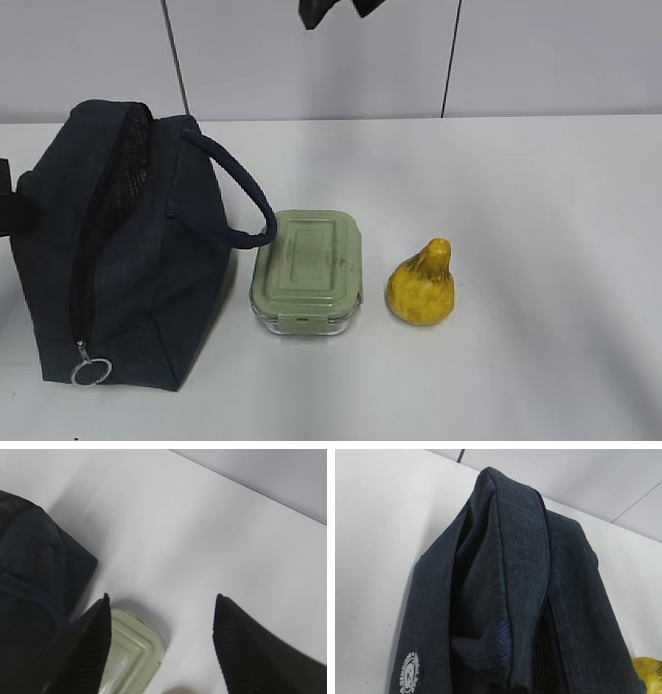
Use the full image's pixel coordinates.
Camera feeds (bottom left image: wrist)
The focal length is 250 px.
* **lateral gap from the jaws to the box @ (131, 656):** 36 mm left
* **TCP approach offset of the box @ (131, 656):** 139 mm
